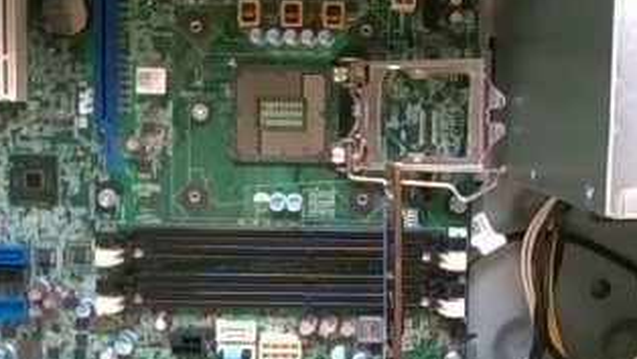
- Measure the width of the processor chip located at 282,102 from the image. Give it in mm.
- About 40 millimetres
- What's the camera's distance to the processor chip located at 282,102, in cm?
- About 35.7 centimetres
